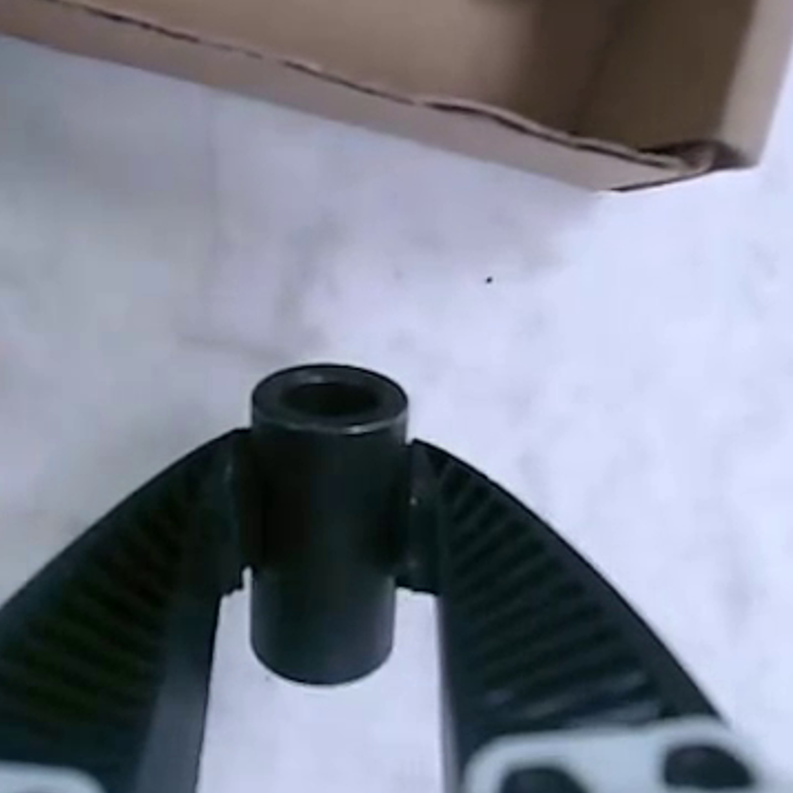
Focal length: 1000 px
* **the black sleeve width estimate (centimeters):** 2.1
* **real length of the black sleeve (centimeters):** 4.1
